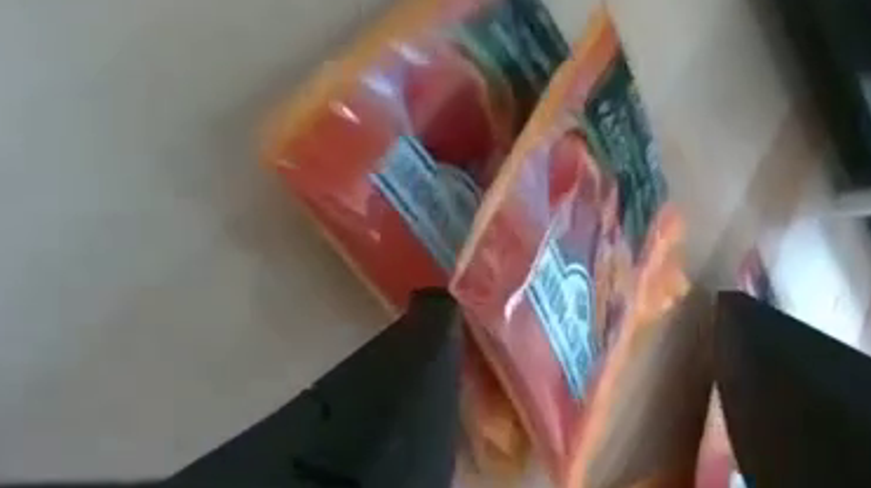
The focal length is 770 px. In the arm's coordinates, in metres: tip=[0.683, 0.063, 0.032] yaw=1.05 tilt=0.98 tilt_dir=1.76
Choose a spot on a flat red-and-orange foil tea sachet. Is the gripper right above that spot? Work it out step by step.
Flat red-and-orange foil tea sachet: pixel (569, 268)
Going straight down, the gripper lands at: (507, 319)
Gap right in the picture ≈ 0.017 m
Gap up in the picture ≈ 0.009 m
Picture right, in the arm's axes = (cos(yaw), sin(yaw)) = (cos(1.05), sin(1.05)) = (0.498, 0.867)
Picture up, in the arm's axes = (-sin(yaw), cos(yaw)) = (-0.867, 0.498)
Move = gap right * picture right + gap up * picture up = 0.017 * (0.498, 0.867) + 0.009 * (-0.867, 0.498) = (0.001, 0.019) m
Goal = tip + move = (0.683, 0.063) + (0.001, 0.019) = (0.684, 0.082) m
Distance to move = sqrt(0.001^2 + 0.019^2) = 0.019 m
Lined up (within 0.02 m)? 0.019 < 0.02, so yes
